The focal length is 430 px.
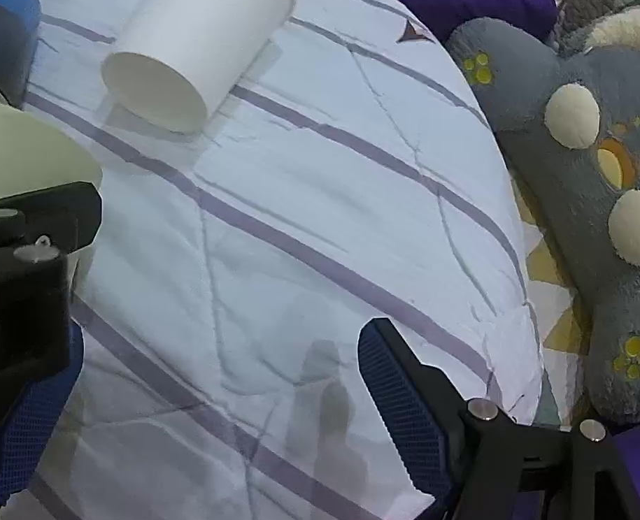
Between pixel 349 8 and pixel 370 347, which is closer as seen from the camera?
pixel 370 347

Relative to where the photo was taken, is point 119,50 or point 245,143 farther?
point 245,143

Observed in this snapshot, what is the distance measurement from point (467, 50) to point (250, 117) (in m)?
0.53

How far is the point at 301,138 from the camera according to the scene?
7.42 inches

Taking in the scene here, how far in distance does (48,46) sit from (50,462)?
23.8 cm

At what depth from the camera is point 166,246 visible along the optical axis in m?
0.16

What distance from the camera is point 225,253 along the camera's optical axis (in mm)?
159

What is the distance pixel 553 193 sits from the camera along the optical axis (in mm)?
554

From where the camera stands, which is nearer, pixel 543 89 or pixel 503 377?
pixel 503 377

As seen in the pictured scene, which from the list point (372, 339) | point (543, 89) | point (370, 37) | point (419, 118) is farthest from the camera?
point (543, 89)

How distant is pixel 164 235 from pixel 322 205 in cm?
6.4

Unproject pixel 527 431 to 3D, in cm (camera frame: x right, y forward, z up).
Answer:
(4.5, 7.9, -3.6)

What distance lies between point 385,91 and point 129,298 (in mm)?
158

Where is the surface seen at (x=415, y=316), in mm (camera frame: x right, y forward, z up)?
(36, 158, -21)

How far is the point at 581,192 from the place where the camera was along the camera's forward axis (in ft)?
1.66

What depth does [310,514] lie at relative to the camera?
0.12 meters

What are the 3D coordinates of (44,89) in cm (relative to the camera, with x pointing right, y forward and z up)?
(-14.9, 18.8, 9.4)

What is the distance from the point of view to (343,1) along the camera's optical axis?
248 mm

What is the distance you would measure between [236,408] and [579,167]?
0.56 metres

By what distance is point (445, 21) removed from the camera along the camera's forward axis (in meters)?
0.57

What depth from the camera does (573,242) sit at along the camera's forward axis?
0.53 metres

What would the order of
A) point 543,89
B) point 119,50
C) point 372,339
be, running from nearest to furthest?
1. point 372,339
2. point 119,50
3. point 543,89

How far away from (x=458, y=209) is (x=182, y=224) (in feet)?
0.38
